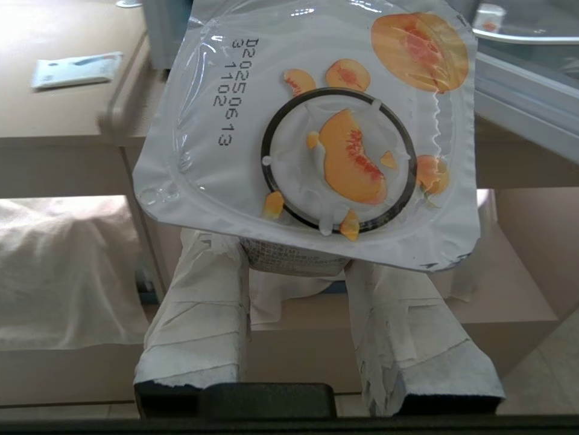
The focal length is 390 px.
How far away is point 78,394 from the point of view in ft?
3.21

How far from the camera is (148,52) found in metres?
0.56

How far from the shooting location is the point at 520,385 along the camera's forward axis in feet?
3.87

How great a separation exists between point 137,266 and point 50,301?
7.45 inches

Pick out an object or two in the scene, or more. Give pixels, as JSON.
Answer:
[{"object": "cup", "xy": [295, 256]}]

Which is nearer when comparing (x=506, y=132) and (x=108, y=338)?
(x=506, y=132)

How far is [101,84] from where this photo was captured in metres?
0.53

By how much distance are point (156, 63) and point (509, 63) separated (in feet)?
1.43

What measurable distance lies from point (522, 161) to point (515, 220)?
54.3 centimetres

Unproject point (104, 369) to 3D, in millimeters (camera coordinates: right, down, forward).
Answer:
(-435, 356, 884)

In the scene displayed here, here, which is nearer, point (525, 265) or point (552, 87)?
point (552, 87)

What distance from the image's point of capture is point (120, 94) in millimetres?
465

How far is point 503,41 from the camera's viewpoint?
0.56m

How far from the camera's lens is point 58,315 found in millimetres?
766

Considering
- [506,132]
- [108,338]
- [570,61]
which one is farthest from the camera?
[108,338]

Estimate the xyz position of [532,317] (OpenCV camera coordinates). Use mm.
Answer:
(523, 216, 883)

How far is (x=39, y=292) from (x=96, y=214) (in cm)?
21.1

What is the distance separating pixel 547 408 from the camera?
1.14m
